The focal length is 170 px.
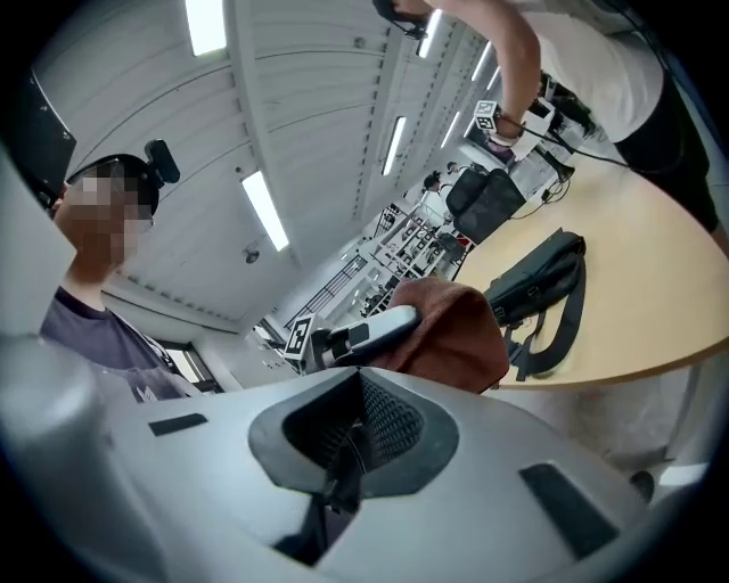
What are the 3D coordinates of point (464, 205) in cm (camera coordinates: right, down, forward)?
(70.2, -55.8, 102.2)

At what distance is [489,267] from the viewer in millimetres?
693

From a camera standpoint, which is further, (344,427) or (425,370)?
(425,370)

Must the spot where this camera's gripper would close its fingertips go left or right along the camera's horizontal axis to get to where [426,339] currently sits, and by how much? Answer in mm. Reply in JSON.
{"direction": "right", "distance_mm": 68}

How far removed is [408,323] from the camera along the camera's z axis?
0.163 m

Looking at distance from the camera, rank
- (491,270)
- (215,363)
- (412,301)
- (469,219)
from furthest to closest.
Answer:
(215,363) → (469,219) → (491,270) → (412,301)

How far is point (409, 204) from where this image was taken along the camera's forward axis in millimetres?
4329

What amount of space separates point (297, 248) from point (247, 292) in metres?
1.230

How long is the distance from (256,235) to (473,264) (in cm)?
252.8

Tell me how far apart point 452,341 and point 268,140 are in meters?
1.947

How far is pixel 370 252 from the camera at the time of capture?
160.89 inches

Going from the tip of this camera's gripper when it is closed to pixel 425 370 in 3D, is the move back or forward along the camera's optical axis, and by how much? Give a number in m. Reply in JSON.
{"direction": "forward", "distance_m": 0.043}

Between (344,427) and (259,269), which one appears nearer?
(344,427)

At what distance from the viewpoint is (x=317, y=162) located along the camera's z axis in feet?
6.726

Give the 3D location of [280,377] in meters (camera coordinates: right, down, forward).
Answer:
(-1.068, 1.196, 1.970)

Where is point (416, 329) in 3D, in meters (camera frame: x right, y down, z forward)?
(0.053, 0.042, 0.161)

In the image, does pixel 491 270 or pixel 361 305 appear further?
pixel 361 305

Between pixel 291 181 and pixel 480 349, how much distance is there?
8.382ft

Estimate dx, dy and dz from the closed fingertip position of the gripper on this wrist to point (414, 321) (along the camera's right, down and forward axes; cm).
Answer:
(5.7, -1.8, 5.6)

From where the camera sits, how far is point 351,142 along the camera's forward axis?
7.253ft

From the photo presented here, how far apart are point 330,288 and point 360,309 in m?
0.849

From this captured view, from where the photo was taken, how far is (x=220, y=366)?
1758 mm

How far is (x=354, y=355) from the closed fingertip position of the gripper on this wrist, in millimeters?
75

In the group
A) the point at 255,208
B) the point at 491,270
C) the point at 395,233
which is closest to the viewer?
the point at 491,270

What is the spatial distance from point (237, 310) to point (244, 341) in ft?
2.073

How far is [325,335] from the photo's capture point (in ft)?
0.672

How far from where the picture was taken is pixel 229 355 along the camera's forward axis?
6.727 ft
